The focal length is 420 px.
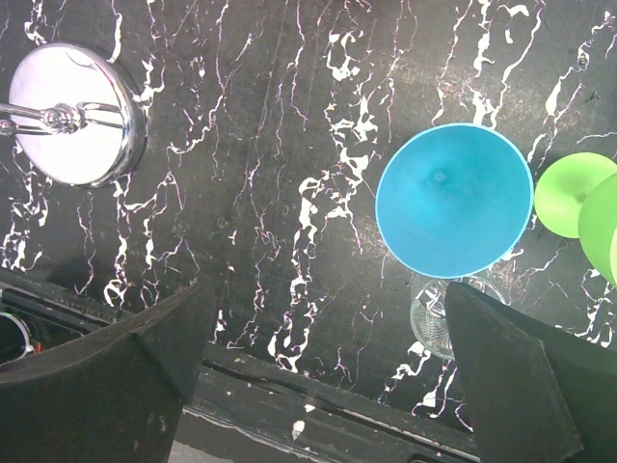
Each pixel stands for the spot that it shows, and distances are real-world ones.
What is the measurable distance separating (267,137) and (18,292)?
0.386 metres

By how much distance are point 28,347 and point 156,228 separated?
0.793 ft

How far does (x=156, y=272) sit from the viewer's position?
0.478 metres

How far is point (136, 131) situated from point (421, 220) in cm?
30.5

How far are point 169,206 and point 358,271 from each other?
0.211m

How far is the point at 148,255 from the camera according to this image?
0.475m

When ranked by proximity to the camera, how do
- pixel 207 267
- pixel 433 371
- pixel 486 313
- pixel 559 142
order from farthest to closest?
pixel 207 267 > pixel 433 371 > pixel 559 142 > pixel 486 313

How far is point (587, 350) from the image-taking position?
7.8cm

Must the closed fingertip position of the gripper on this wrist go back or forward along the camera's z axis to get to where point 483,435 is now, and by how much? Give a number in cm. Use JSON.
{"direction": "back", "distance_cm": 4.0}

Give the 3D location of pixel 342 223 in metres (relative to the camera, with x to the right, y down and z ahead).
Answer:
(0.034, -0.008, 0.410)

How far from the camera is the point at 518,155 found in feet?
0.675

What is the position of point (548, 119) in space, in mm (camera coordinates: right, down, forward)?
(204, -96, 342)

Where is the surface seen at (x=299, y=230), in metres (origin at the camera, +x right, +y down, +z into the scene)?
(-0.009, -0.001, 0.423)

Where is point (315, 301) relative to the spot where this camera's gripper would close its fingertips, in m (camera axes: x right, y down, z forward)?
(0.007, 0.054, 0.289)

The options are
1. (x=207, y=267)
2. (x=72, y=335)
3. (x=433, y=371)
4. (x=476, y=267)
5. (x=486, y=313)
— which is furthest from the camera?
(x=72, y=335)

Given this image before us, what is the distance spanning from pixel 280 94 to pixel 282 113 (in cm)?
1.8

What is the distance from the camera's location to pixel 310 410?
47.5cm

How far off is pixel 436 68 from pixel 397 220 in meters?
0.175

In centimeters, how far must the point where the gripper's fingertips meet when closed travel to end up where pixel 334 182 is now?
26.3

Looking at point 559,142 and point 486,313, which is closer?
point 486,313

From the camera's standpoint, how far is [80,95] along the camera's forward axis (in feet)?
1.382

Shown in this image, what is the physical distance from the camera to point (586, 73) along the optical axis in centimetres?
32.7

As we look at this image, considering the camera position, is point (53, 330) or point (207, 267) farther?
point (53, 330)

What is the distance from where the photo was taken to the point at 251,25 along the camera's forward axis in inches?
15.18

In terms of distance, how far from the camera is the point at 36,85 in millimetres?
426

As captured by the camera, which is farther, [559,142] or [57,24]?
[57,24]

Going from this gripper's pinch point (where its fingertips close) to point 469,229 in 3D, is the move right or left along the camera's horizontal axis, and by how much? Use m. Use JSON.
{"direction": "right", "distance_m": 0.102}
